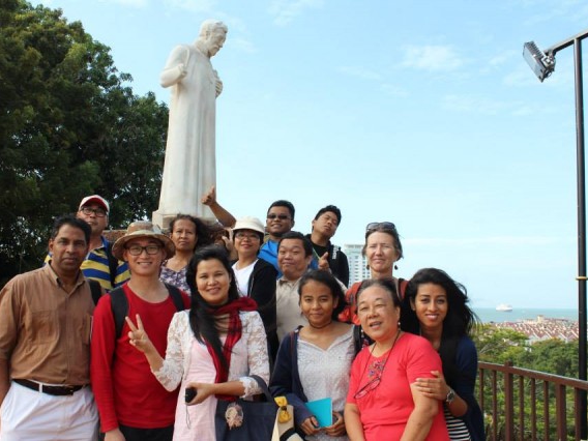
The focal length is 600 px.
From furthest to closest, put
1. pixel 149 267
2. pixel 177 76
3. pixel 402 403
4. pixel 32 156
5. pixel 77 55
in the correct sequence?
1. pixel 77 55
2. pixel 32 156
3. pixel 177 76
4. pixel 149 267
5. pixel 402 403

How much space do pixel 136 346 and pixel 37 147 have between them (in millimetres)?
11905

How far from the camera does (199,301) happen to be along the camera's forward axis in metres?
2.86

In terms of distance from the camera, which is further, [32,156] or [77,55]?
[77,55]

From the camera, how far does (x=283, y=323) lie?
3601 millimetres

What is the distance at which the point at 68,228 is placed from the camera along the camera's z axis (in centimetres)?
303

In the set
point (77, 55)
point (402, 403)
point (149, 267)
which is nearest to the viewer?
point (402, 403)

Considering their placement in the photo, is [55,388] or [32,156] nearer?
[55,388]

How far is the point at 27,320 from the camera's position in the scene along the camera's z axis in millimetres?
2830

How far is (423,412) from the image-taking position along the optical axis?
2468 millimetres

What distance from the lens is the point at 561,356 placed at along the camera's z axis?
39.3ft

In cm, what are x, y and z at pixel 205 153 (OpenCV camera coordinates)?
(-117, -88, 790)

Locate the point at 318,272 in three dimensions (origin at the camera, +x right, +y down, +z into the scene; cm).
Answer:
(12, 27, 305)

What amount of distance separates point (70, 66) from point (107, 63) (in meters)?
2.85

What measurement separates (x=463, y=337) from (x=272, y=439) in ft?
3.27

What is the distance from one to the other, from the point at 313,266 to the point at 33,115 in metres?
10.2

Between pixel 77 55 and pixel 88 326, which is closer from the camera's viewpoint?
pixel 88 326

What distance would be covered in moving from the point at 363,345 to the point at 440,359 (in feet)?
1.28

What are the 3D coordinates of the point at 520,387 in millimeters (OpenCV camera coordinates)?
(1748, 1293, 4689)

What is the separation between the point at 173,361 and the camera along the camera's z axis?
2.72m

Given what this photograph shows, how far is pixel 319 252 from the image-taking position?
4.78m

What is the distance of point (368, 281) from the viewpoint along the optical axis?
9.41 ft

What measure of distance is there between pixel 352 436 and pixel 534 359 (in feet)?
38.7
